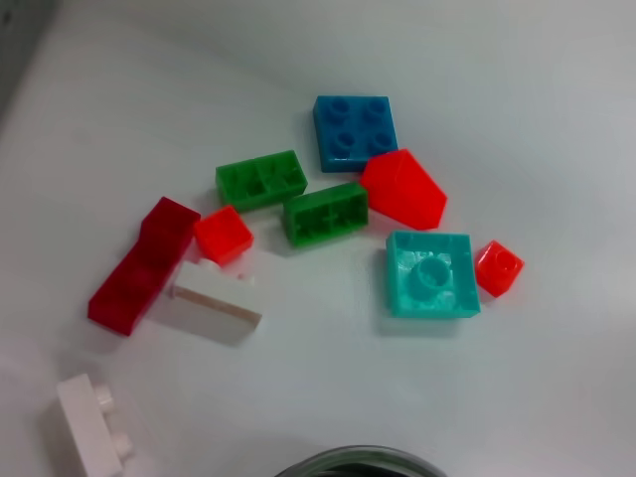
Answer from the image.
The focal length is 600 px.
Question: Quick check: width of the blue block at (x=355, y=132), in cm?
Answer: 3.3 centimeters

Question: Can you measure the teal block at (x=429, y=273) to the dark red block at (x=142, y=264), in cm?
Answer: 10.5 centimeters

